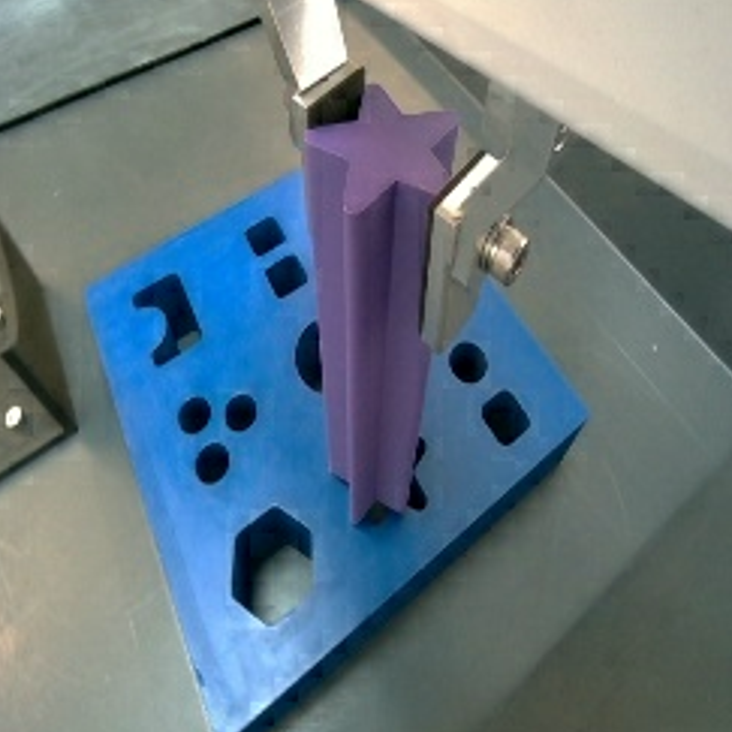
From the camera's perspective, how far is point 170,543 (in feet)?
0.77

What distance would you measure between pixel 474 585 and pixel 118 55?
0.50m

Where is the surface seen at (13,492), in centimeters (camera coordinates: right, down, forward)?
(-22.6, 6.1, 29.7)

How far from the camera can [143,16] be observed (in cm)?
47.8

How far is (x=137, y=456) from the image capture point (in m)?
0.25

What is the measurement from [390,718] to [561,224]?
0.32 metres

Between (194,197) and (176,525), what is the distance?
24.8 centimetres

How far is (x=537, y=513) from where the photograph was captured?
295 mm

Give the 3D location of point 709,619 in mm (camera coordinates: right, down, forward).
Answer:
(168, 93, 229)

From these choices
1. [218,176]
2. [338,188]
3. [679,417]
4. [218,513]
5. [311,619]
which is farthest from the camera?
[218,176]

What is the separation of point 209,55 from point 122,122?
0.362ft

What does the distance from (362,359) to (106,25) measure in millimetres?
484

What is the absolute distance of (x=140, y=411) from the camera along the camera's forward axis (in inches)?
10.49

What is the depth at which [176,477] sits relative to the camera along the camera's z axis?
0.25m

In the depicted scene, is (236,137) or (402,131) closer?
(402,131)

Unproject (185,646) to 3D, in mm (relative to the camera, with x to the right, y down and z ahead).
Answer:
(-101, 118, 261)

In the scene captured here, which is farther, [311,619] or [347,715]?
[347,715]

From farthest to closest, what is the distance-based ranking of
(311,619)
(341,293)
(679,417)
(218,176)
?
(218,176) → (679,417) → (311,619) → (341,293)

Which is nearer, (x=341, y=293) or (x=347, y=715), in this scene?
(x=341, y=293)

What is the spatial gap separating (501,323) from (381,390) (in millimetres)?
152

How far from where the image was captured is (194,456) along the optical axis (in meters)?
0.26

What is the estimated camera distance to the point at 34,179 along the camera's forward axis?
0.42m

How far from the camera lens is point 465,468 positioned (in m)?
0.25
